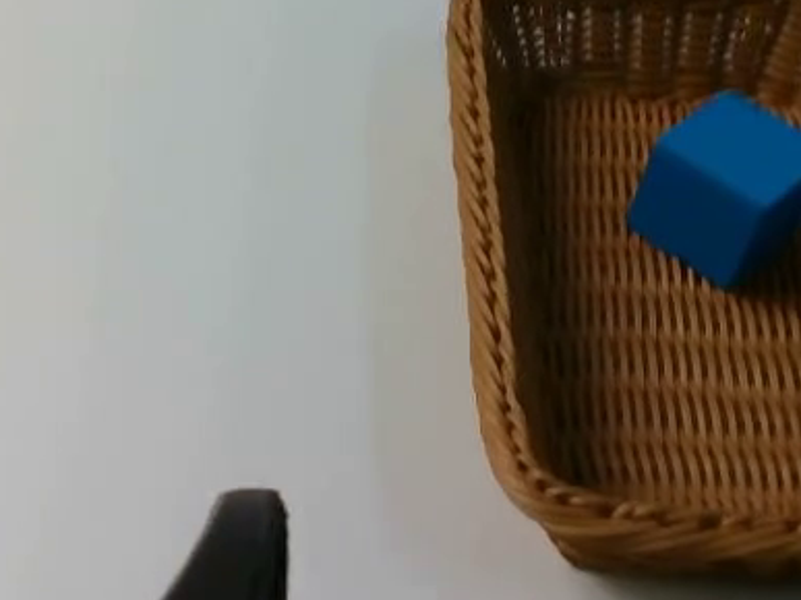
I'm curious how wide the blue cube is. about 2.7 inches
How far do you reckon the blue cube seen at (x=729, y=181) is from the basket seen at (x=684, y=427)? about 3.8 inches
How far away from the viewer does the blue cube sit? about 19.3 inches
